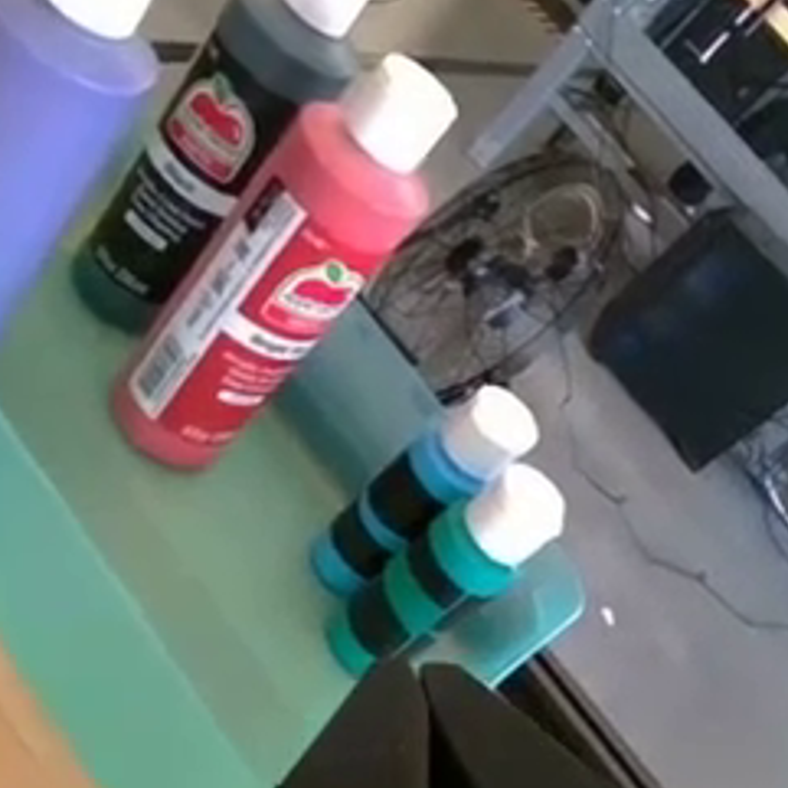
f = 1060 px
- Set the gripper width for the pink-red bottle: how wide is it? Report lengths in millimetres.
- About 46 millimeters
- The pink-red bottle: how long? Report lengths in millimetres.
- About 166 millimeters
- Is the pink-red bottle nearer to the camera than the translucent green tray, or the other way round?
- The translucent green tray
